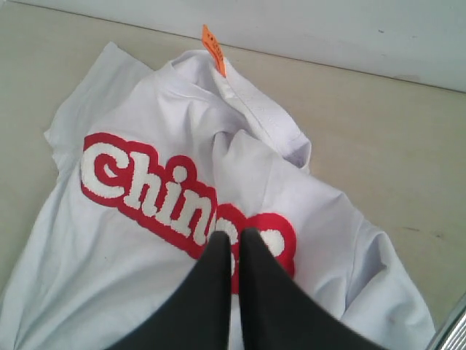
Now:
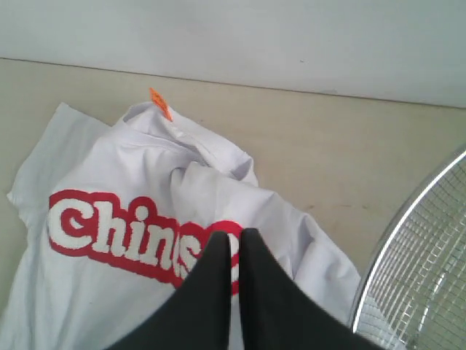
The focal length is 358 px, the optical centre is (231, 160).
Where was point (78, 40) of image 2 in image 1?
out of view
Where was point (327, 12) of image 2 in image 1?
out of view
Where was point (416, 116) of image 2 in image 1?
out of view
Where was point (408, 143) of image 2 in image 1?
out of view
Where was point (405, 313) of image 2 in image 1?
out of view
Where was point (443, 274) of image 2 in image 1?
out of view
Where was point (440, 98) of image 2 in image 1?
out of view
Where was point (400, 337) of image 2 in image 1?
out of view
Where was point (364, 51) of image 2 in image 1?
out of view
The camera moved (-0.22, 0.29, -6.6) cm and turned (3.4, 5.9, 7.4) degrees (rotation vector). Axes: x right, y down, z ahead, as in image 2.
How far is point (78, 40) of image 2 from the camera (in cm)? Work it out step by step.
Same point in image 1: out of view, so can't triangulate
Depth ≈ 46.5 cm
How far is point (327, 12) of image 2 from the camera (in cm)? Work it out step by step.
Same point in image 1: out of view, so can't triangulate
Depth ≈ 25.6 cm
